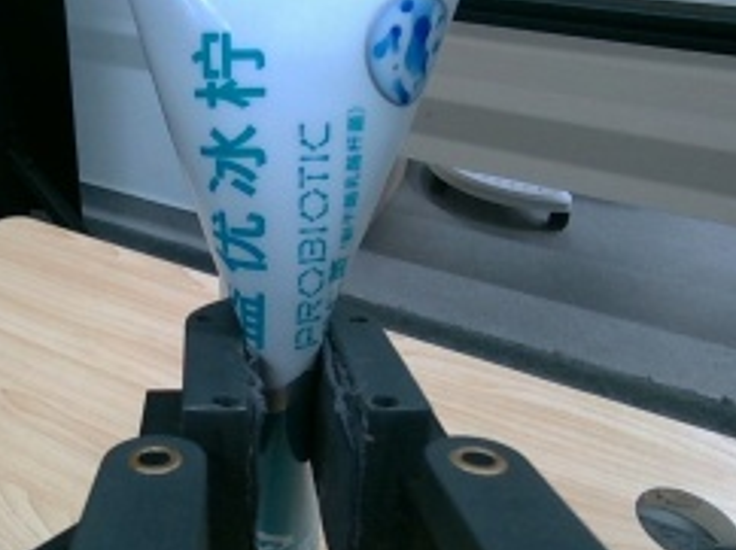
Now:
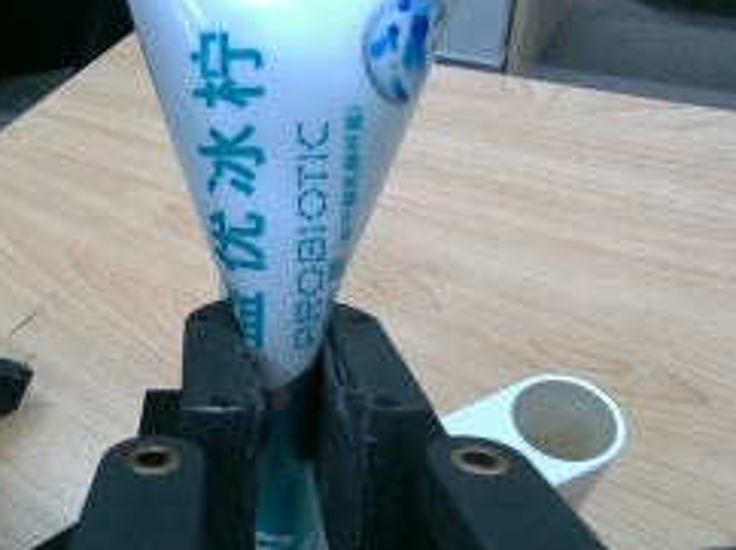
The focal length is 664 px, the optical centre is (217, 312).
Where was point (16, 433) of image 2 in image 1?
out of view
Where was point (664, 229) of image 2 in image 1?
hidden
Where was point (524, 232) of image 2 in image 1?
hidden
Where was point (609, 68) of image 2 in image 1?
[415, 258]
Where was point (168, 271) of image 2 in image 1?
out of view
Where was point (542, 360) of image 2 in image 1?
hidden
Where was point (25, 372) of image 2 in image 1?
out of view
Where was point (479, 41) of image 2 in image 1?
hidden
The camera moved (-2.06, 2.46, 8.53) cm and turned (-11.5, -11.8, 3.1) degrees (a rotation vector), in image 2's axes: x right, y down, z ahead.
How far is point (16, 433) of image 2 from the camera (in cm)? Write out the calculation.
In image 1: out of view, so can't triangulate
Depth ≈ 27.9 cm
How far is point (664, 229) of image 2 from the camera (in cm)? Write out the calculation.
In image 1: hidden, so can't triangulate
Depth ≈ 29.1 cm
